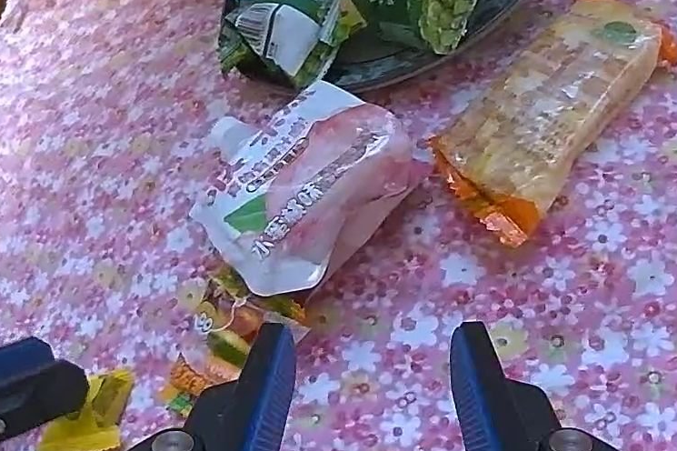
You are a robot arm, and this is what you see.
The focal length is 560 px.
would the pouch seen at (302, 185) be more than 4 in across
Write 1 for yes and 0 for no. 0
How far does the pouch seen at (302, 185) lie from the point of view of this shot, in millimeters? 172 mm
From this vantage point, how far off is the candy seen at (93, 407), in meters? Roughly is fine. 0.17 m
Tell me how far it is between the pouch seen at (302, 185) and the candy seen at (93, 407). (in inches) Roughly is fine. 4 in
